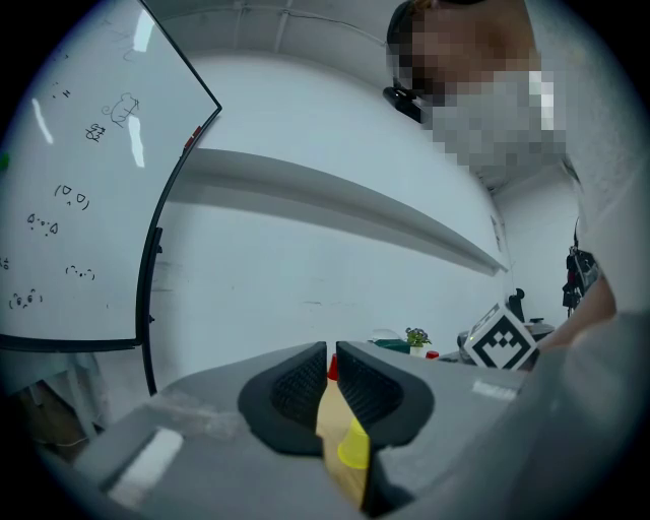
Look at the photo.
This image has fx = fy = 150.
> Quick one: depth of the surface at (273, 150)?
That's 0.470 m.
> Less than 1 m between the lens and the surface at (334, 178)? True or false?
True
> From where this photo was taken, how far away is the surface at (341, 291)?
Estimated at 0.661 m.
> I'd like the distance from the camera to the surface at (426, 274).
Somewhere near 0.904 m.
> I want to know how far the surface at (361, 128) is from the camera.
Around 0.681 m.
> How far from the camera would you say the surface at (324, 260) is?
The depth is 0.655 m.
